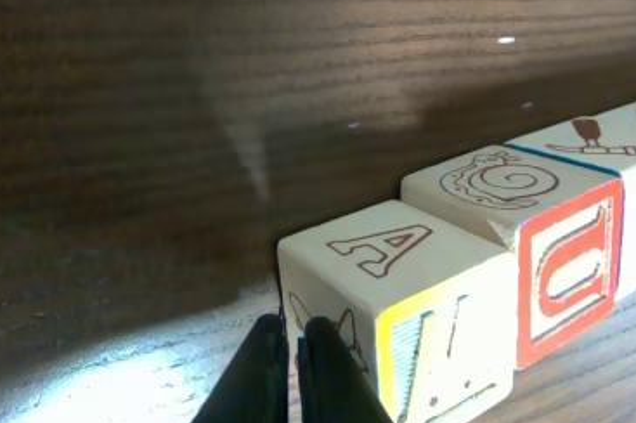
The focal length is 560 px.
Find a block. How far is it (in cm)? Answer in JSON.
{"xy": [387, 269], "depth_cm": 9.4}
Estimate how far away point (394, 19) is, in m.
0.11
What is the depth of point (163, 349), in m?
0.10
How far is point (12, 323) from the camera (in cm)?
8.8
